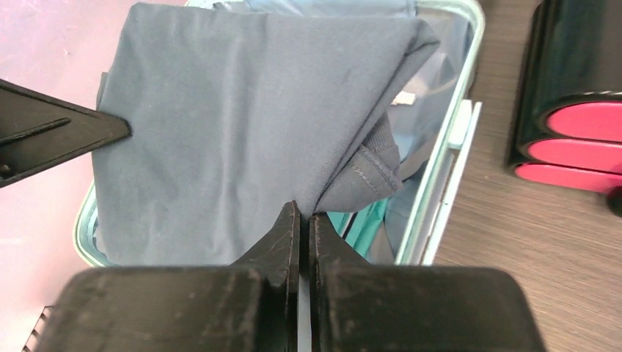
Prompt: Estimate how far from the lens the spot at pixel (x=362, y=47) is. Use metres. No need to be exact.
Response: 0.14

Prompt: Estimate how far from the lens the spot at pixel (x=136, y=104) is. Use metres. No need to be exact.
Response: 0.24

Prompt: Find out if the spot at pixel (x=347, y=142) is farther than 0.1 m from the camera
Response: yes

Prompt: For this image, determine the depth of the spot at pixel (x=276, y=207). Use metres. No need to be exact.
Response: 0.16

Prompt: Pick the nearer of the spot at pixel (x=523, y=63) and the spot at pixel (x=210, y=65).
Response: spot at pixel (x=210, y=65)

